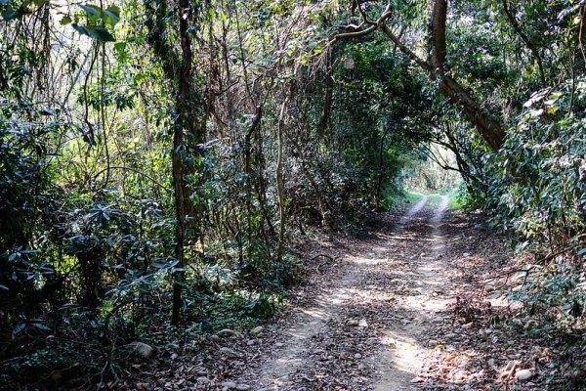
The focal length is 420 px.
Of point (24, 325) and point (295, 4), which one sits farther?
point (295, 4)

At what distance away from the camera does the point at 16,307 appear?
3.78m

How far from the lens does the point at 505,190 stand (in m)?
7.31

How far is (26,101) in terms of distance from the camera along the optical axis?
4.47m

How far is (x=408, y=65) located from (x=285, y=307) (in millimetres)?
9612

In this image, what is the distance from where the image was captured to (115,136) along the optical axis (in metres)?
7.28

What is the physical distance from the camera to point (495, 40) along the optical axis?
11211 mm

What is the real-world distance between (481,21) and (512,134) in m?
7.79

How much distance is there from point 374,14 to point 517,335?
10.9 meters

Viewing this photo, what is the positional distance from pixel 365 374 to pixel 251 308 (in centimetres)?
211

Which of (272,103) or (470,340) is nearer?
(470,340)

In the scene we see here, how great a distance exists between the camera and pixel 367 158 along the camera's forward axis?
51.6 ft

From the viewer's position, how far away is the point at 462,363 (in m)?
4.25

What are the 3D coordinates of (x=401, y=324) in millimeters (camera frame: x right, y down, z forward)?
(1458, 1720, 5645)

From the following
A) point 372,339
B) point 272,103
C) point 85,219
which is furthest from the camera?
point 272,103

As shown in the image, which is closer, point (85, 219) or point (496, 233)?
point (85, 219)

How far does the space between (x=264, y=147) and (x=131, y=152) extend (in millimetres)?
3967

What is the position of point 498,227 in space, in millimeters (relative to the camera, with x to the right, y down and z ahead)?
(5315, 821, 10898)

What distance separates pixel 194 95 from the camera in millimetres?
5062

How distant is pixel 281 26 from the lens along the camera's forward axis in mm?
8727

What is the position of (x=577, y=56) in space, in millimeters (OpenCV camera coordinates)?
(4223, -2065, 6254)

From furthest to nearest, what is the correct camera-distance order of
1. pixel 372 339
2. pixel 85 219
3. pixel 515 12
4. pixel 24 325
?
1. pixel 515 12
2. pixel 372 339
3. pixel 85 219
4. pixel 24 325

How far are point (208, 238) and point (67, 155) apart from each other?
10.4 ft
